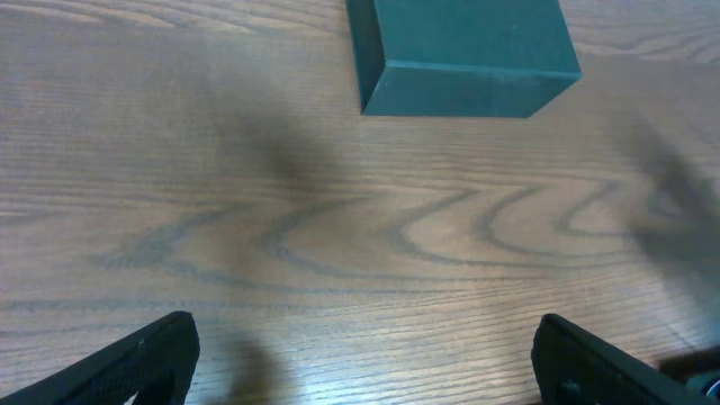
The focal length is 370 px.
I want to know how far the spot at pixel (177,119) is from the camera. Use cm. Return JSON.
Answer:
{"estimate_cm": 32.0}
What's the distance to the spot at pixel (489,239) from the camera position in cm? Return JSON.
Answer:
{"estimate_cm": 36.2}
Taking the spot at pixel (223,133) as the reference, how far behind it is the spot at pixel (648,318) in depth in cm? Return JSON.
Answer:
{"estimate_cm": 5.4}
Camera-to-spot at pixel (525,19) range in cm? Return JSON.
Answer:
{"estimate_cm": 34.6}
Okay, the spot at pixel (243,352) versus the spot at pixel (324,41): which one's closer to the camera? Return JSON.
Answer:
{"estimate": "spot at pixel (243,352)"}
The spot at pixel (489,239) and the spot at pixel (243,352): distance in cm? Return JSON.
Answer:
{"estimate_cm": 24.6}
